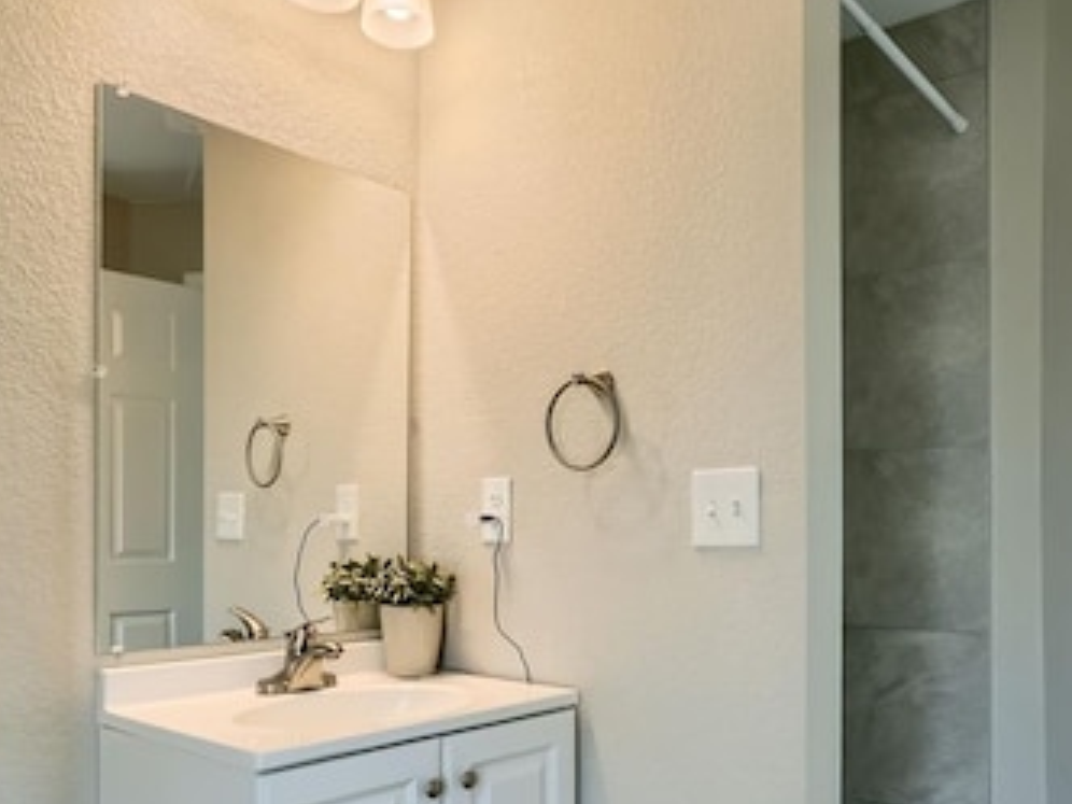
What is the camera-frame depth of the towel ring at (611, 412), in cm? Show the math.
Edge pixels: (584, 371), (584, 474)
Real span parallel to the image plane ~ 18.6 cm
Span in the image = 474 - 371 = 103 px
Focal length ~ 920 px
Depth = focal length * real span / span in the image = 920 * 18.6 / 103 = 166.1 cm
